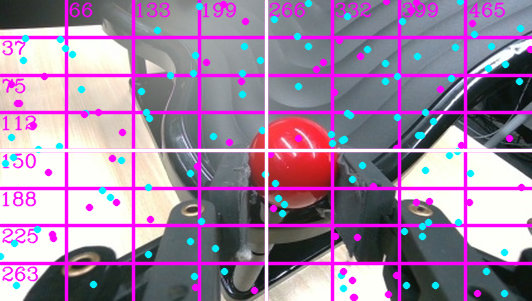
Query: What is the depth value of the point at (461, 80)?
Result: ~13 centimeters
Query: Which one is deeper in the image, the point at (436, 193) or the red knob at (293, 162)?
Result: the point at (436, 193)
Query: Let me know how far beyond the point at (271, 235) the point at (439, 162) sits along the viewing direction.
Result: ~24 centimeters
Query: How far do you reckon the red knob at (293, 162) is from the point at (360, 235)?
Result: ~3 centimeters
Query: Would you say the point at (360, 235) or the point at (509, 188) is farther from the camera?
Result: the point at (509, 188)
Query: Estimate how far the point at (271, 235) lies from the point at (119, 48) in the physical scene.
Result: ~38 centimeters
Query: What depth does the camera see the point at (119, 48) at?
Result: ~38 centimeters
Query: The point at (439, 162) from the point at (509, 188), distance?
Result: ~9 centimeters
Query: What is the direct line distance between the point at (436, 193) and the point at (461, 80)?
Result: ~21 centimeters
